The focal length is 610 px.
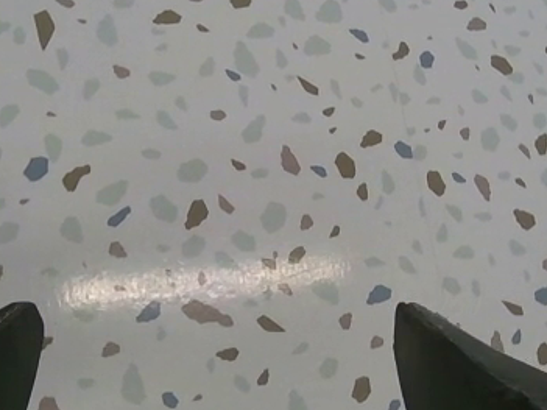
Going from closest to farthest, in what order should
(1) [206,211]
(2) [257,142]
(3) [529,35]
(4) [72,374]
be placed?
(4) [72,374]
(1) [206,211]
(2) [257,142]
(3) [529,35]

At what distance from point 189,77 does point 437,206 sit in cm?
19.2

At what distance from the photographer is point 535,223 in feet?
1.50

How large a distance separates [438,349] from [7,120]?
0.30m

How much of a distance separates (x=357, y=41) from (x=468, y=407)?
0.38m

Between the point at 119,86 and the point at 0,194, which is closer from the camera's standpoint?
the point at 0,194

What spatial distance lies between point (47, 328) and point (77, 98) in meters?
0.14

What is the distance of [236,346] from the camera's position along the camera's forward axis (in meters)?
0.35

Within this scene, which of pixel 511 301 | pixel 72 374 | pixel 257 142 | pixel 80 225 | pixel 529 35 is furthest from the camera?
pixel 529 35

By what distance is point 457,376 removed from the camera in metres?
0.11

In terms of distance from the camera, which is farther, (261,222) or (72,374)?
(261,222)

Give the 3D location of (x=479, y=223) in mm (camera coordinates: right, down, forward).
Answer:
(146, 14, 439)

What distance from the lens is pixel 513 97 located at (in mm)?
488

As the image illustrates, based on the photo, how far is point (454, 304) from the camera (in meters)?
0.41

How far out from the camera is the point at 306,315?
372 mm

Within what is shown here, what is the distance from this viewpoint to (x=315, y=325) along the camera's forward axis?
0.37 meters

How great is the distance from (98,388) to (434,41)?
1.145 ft

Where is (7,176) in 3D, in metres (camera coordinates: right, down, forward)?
(-0.149, -0.016, 0.333)

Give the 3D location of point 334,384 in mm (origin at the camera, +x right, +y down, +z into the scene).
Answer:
(36, 108, 366)

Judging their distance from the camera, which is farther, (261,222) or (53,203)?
(261,222)

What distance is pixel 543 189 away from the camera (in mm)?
471

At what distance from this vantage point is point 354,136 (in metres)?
0.42

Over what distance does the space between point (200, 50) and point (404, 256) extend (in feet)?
0.63
